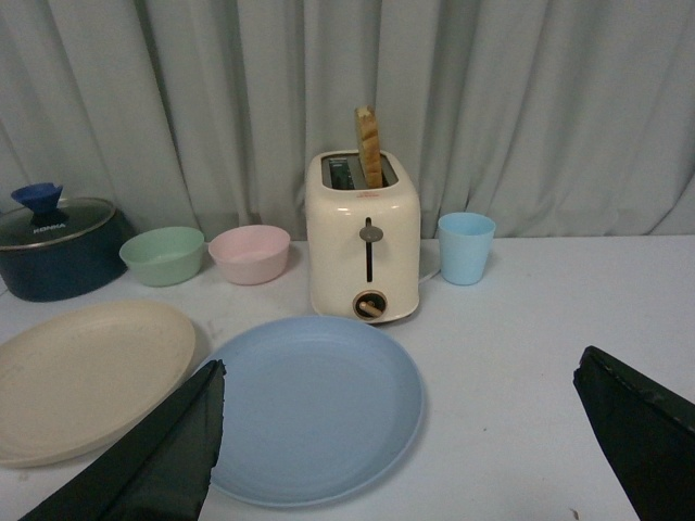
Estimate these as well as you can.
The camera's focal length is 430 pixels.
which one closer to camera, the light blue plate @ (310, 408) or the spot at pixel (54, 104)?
The light blue plate @ (310, 408)
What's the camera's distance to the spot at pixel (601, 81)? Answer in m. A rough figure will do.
0.57 metres
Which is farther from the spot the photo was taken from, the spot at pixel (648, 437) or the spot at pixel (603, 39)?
The spot at pixel (603, 39)
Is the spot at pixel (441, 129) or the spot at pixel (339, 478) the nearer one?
The spot at pixel (339, 478)
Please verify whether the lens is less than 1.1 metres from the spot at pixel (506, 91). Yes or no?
Yes
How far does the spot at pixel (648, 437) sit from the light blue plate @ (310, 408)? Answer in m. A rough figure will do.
0.37 metres
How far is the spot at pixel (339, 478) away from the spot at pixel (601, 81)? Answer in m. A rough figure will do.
0.59 metres
